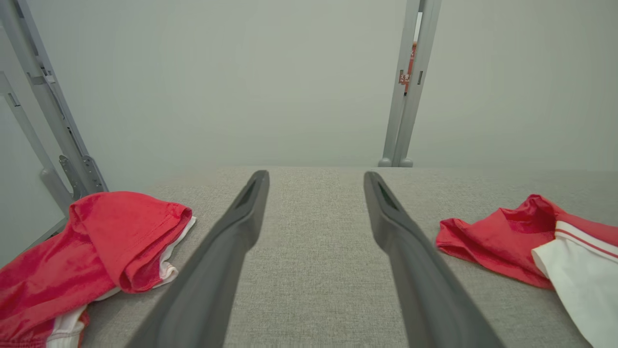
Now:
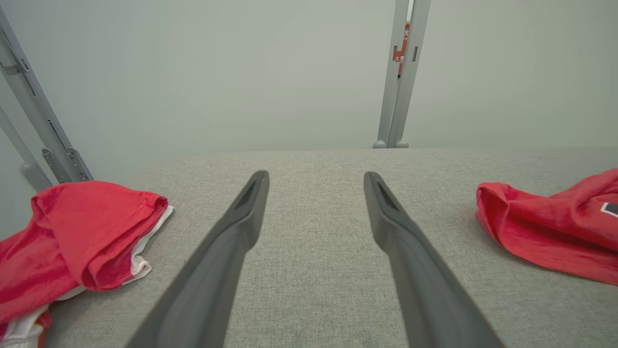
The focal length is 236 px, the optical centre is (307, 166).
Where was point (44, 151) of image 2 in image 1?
[61, 157]
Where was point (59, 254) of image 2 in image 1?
[96, 258]
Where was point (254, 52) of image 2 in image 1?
[268, 72]
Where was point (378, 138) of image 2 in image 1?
[383, 156]
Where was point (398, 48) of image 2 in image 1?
[404, 72]
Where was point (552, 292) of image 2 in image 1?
[545, 307]
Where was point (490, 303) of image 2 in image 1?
[487, 315]
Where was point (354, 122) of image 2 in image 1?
[360, 139]
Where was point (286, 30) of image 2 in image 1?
[299, 52]
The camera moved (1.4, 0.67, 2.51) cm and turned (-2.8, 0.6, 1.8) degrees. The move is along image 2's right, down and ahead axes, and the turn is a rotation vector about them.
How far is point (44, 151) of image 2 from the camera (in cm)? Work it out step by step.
Match in image 1: (61, 157)
Lens distortion: too large to triangulate
Depth ≈ 72.1 cm
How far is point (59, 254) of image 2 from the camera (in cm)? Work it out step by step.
Match in image 1: (96, 258)
Lens distortion: too large to triangulate
Depth ≈ 19.2 cm
